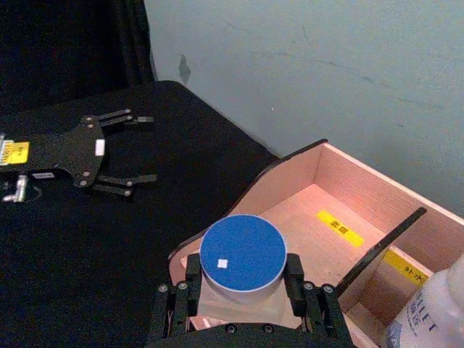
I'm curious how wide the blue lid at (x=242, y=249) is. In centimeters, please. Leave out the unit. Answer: 4.5
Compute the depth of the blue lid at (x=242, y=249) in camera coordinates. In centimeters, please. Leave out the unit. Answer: 14.9
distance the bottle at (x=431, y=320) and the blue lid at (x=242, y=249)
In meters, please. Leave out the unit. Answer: 0.102
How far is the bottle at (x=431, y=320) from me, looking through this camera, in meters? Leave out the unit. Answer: 0.144
